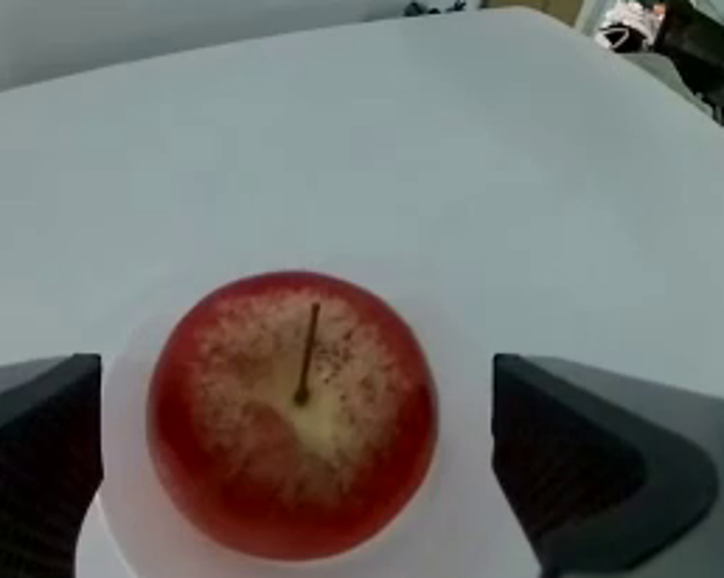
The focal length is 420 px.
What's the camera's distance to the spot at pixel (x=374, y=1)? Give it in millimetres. 524 millimetres
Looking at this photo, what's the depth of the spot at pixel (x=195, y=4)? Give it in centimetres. 34.8 centimetres
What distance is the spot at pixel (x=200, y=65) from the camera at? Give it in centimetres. 28.0 centimetres
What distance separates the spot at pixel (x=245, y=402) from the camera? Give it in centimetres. 11.6 centimetres
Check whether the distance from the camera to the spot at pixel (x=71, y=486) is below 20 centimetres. Yes
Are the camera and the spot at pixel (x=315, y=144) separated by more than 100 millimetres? Yes
